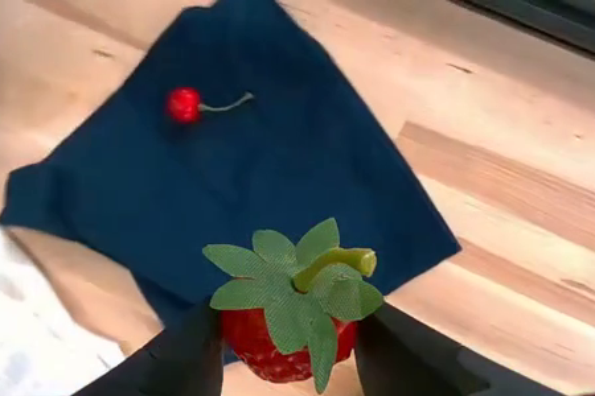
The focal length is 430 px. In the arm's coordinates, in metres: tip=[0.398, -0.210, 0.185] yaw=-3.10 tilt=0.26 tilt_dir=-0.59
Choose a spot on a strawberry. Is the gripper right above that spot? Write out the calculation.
Strawberry: at (283, 324)
Going straight down, the gripper lands at: (294, 309)
Gap right in the image ≈ -0.001 m
Gap up in the image ≈ 0.004 m
Image right, in the arm's axes = (cos(yaw), sin(yaw)) = (cos(-3.10), sin(-3.10)) = (-0.999, -0.042)
Image up, in the arm's axes = (-sin(yaw), cos(yaw)) = (0.042, -0.999)
Move = gap right · image right + gap up · image up = -0.001 · (-0.999, -0.042) + 0.004 · (0.042, -0.999) = (0.001, -0.004) m
Goal = tip + move = (0.398, -0.210) + (0.001, -0.004) = (0.399, -0.214) m
Distance to move = √(0.001² + (-0.004)²) = 0.004 m
Lined up (within 0.02 m)? 0.004 < 0.02, so yes
